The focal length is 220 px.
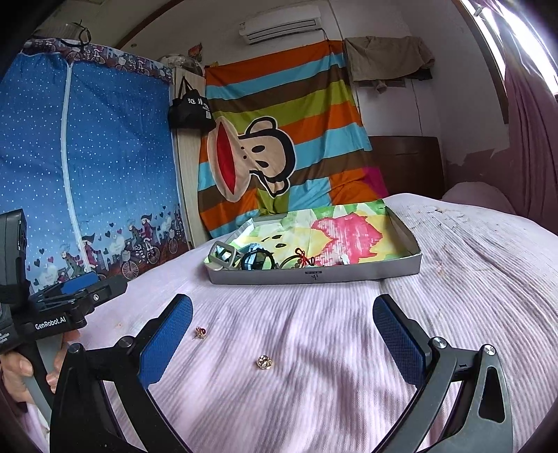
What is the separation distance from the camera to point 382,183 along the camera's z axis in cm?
141.7

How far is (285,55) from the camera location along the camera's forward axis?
4.566 ft

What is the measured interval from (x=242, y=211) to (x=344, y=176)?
0.73 meters

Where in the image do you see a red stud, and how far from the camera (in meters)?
(201, 332), 0.218 meters

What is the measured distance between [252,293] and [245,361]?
0.394 feet

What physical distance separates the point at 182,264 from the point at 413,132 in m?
1.83

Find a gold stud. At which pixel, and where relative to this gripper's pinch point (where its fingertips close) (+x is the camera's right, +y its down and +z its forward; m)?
(264, 362), offset (-0.016, 0.088, 0.052)

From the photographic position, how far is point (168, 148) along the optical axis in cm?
113.4

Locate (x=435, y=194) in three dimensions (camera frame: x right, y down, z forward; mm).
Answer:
(1247, -327, 1378)

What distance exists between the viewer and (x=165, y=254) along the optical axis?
1.09 metres

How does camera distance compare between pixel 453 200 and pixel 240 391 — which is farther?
pixel 453 200

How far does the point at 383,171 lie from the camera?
58.13 inches

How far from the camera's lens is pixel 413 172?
4.614ft

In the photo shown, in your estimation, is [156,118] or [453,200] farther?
[156,118]

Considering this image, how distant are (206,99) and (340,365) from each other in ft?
5.68

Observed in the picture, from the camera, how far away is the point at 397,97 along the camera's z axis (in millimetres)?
1312

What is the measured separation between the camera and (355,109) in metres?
1.41

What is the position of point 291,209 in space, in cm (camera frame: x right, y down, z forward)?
(6.7, -16.2, 133.4)

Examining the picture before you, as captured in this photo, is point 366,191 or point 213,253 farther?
point 366,191
